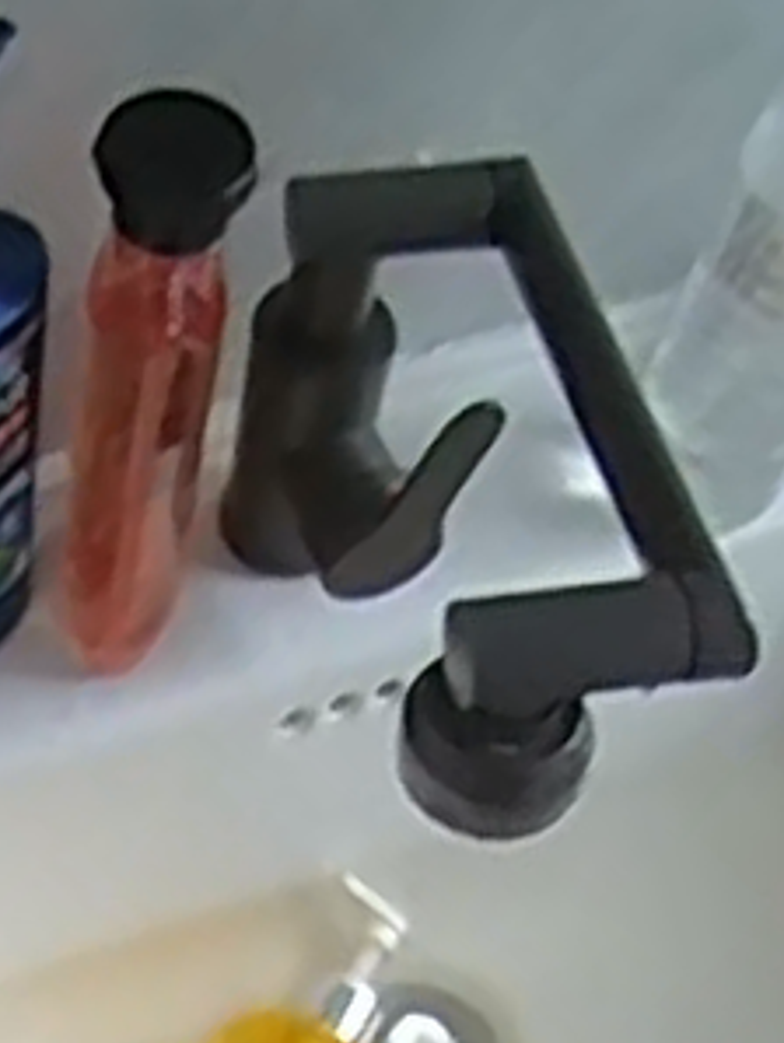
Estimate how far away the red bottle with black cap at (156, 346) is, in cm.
65.3
